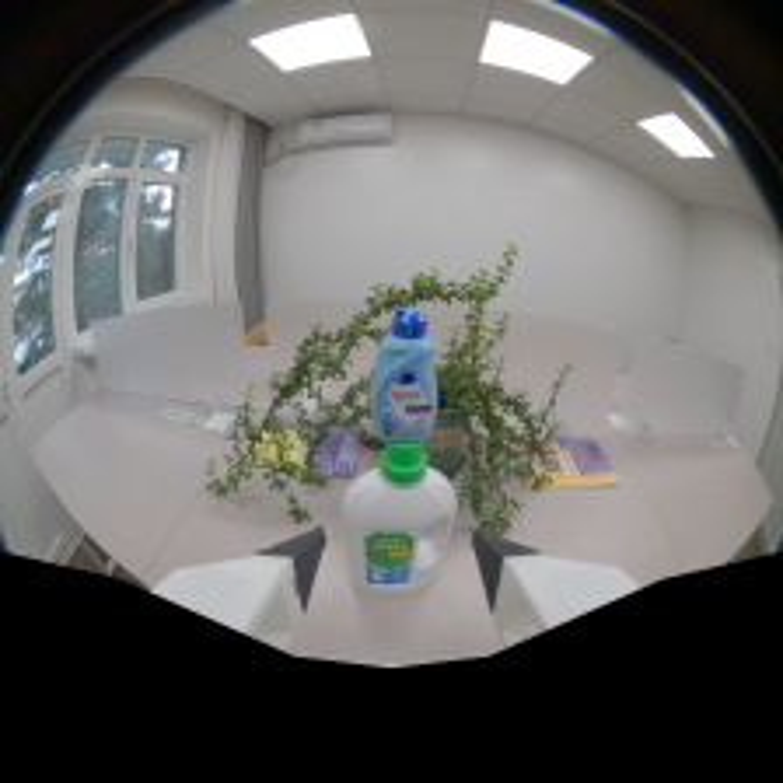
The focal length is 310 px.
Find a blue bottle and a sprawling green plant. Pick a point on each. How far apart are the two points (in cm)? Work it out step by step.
Blue bottle: at (403, 400), depth: about 24.3 cm
Sprawling green plant: at (505, 435), depth: about 54.2 cm
Offset across the image: about 21.5 cm
Depth offset = 54.2 - 24.3 = 29.9 cm
Distance = sqrt(offset across the image^2 + depth offset^2) = sqrt(21.5^2 + 29.9^2) = 36.8 cm
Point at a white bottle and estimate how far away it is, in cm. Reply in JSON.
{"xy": [396, 519], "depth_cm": 28.0}
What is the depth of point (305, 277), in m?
2.41
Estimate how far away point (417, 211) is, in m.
2.08
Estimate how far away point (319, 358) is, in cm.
48.8
